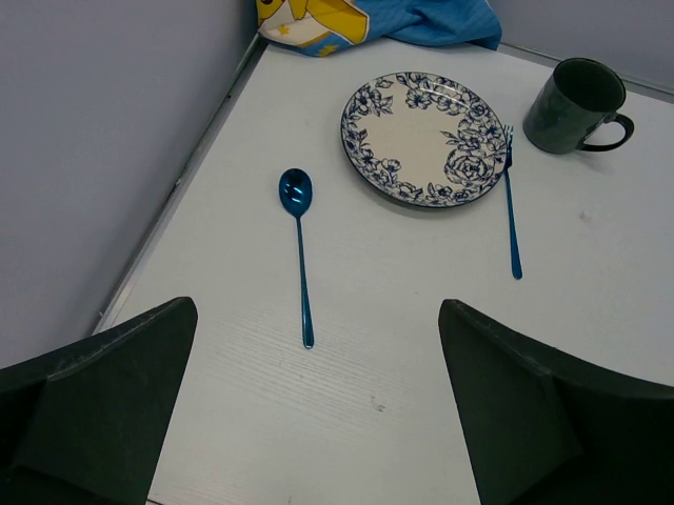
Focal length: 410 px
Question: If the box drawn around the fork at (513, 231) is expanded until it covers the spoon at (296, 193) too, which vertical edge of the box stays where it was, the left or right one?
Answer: Right

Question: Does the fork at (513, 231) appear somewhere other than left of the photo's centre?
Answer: Yes

